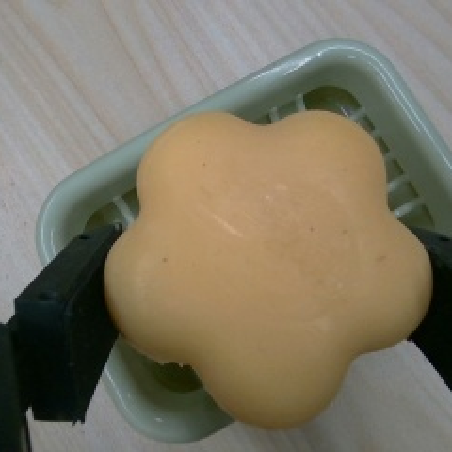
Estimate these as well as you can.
Operator: How broad is the orange flower-shaped soap (mm)?
Robot: 56 mm
Operator: The pale green slotted soap dish or the orange flower-shaped soap: which one is nearer the camera?
Robot: The orange flower-shaped soap
